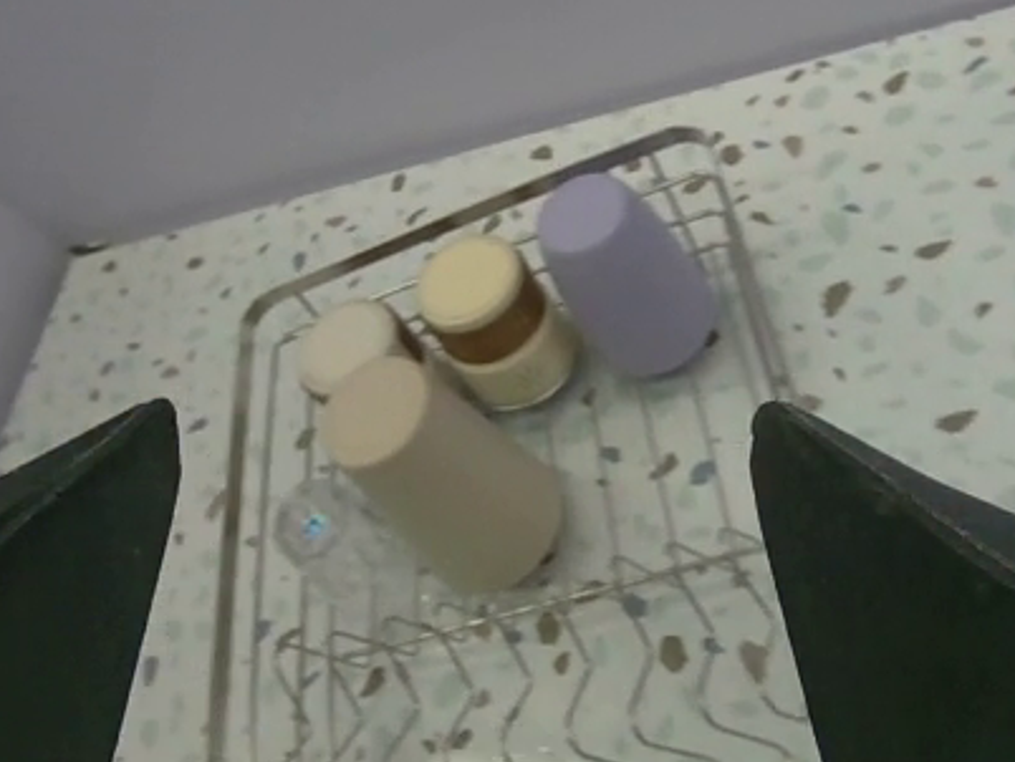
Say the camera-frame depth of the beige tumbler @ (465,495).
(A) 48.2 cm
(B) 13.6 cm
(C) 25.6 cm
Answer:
(A)
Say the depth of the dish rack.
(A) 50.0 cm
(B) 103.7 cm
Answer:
(A)
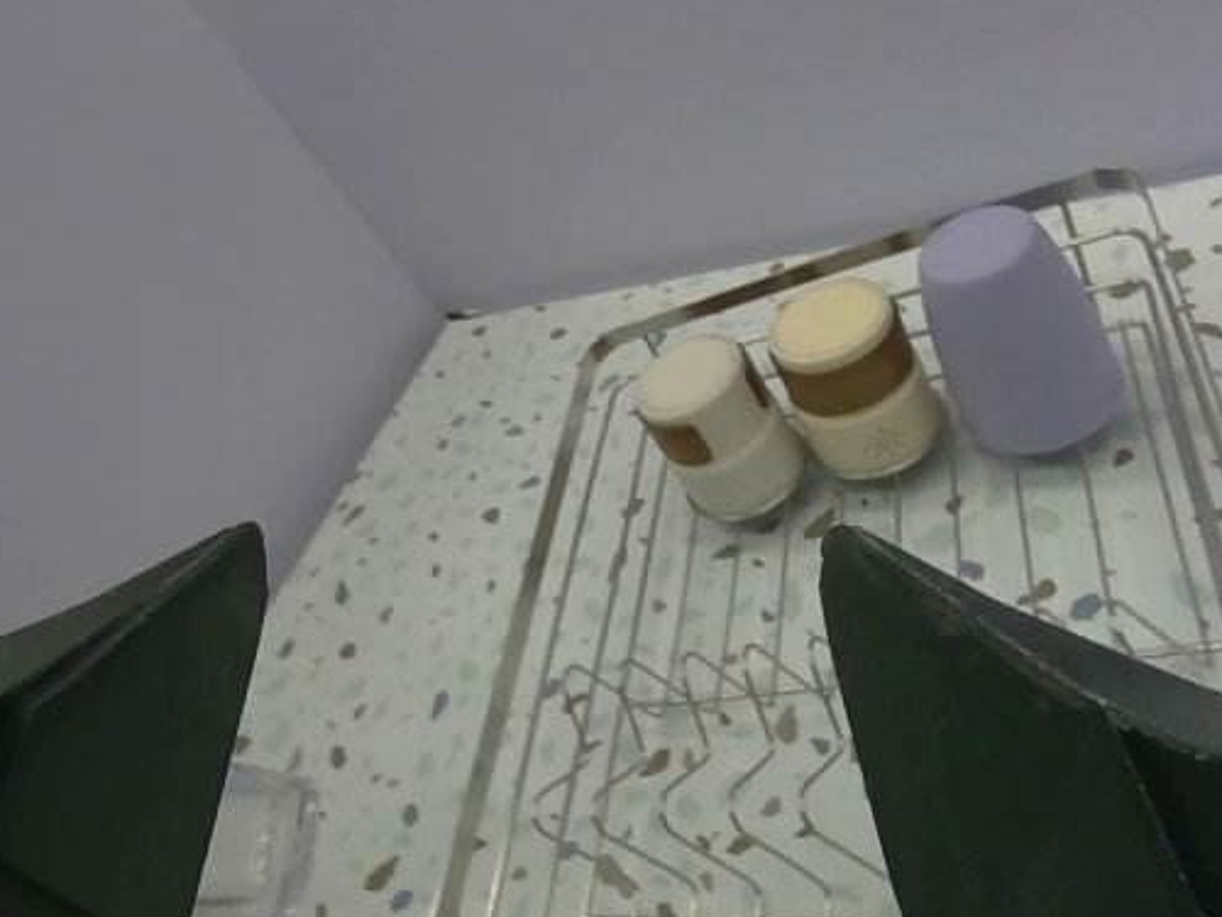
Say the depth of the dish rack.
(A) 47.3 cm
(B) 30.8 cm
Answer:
(A)
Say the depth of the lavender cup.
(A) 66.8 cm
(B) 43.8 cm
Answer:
(B)
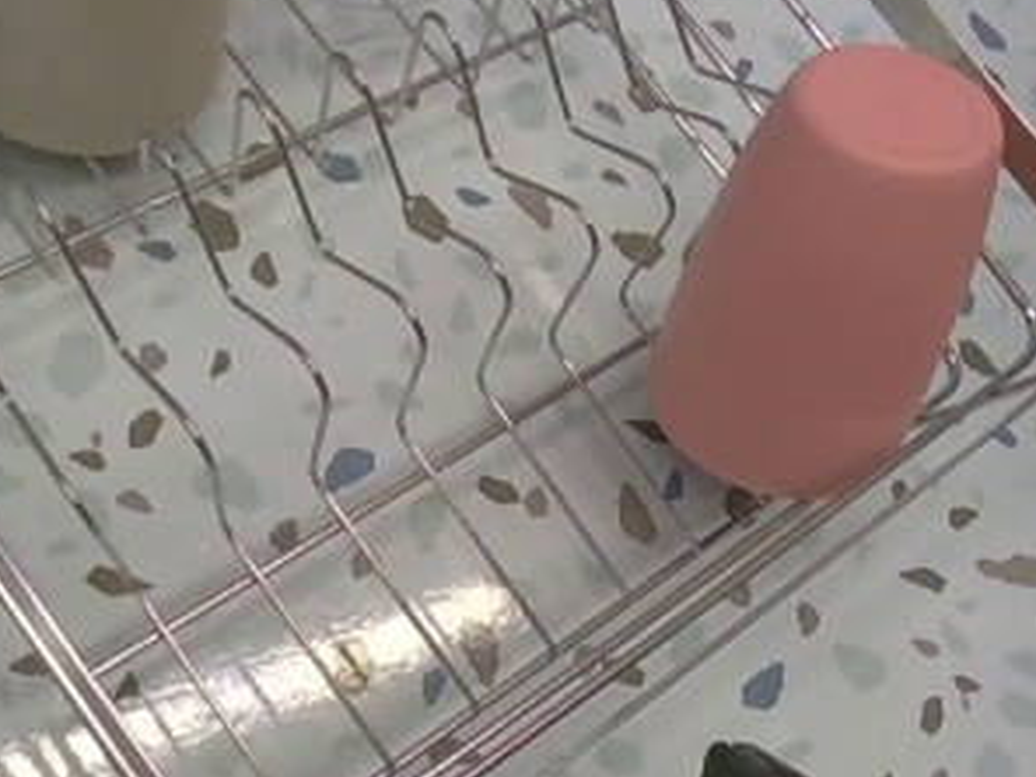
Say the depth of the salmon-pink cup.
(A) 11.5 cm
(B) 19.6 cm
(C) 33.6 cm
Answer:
(C)
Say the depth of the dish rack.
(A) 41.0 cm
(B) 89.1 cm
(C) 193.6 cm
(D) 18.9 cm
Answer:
(A)
